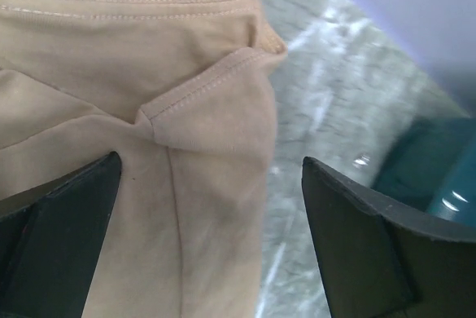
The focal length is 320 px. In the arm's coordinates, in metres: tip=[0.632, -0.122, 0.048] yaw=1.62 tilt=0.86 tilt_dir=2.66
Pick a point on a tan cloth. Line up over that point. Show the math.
Tan cloth: pixel (93, 57)
Where the gripper would land: (197, 155)
Offset right in the picture: about -0.046 m
Offset up in the picture: about 0.047 m
Picture right, in the arm's axes = (cos(yaw), sin(yaw)) = (cos(1.62), sin(1.62)) = (-0.049, 0.999)
Picture up, in the arm's axes = (-sin(yaw), cos(yaw)) = (-0.999, -0.049)
Move = offset right * picture right + offset up * picture up = -0.046 * (-0.049, 0.999) + 0.047 * (-0.999, -0.049) = (-0.045, -0.048) m
Target = tip + move = (0.632, -0.122) + (-0.045, -0.048) = (0.587, -0.170) m
Distance to move = sqrt((-0.045)^2 + (-0.048)^2) = 0.066 m
Lined up before moving (within 0.02 m)? 0.066 >= 0.02, so no
